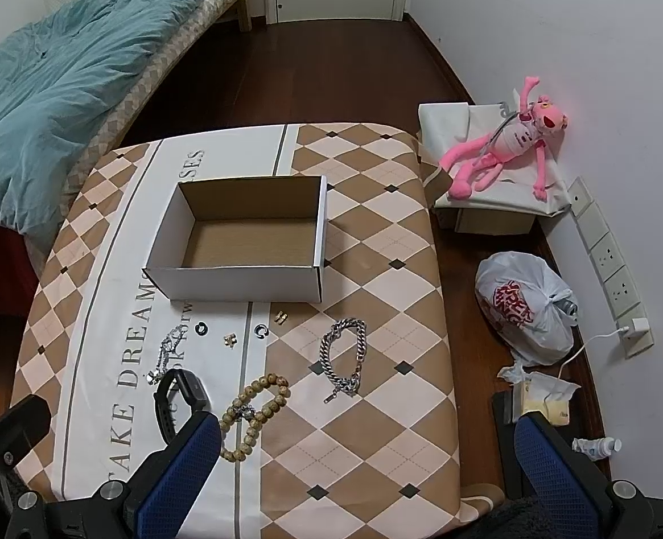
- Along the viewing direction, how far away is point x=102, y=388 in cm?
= 32.2
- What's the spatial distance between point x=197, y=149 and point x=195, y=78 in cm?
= 145.5
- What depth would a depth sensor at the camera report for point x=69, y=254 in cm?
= 42.6
